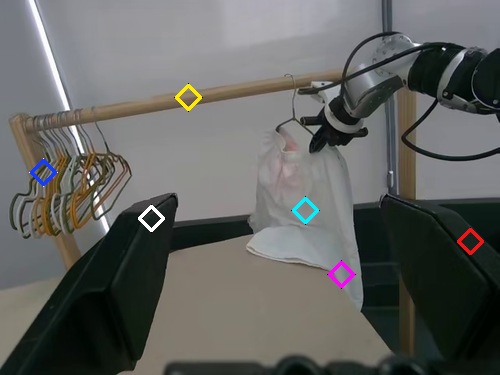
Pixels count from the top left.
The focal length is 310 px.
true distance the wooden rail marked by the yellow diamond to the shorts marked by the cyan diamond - 13.9in.
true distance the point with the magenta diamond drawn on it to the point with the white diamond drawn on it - 20.8in.
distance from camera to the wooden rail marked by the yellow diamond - 25.6in.
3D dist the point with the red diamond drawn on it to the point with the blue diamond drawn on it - 27.3in.
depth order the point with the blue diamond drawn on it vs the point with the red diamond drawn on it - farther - The point with the blue diamond drawn on it.
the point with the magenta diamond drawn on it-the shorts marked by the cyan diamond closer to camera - The point with the magenta diamond drawn on it.
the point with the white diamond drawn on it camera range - 3.2in.
